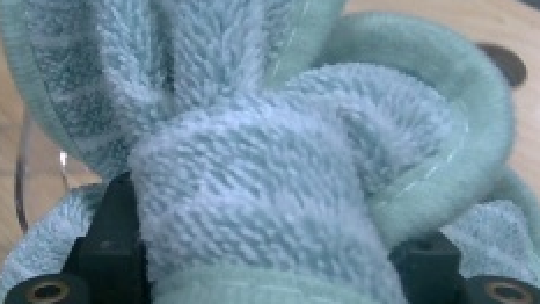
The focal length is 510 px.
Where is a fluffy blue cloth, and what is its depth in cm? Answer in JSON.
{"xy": [304, 126], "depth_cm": 7.4}
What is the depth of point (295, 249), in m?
0.067
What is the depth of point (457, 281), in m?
0.074
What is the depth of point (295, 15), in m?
0.081
